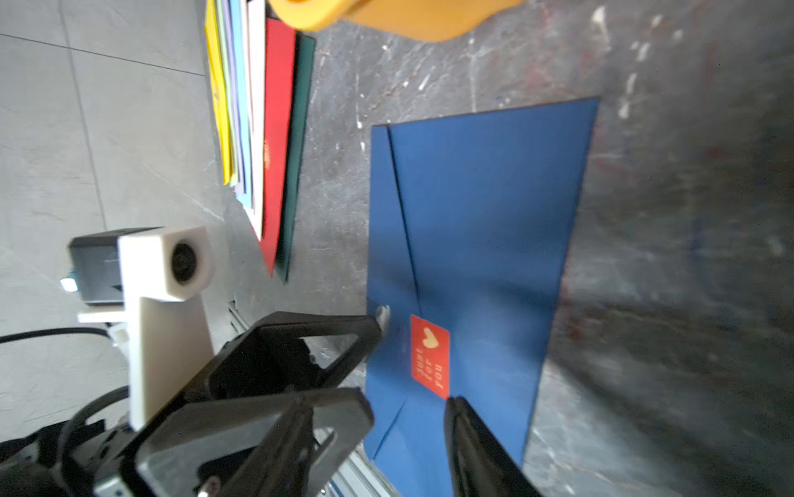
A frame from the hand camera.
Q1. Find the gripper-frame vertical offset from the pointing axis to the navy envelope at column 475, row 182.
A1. Up by 0.059m

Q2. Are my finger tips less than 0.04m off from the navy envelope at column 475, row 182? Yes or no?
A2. No

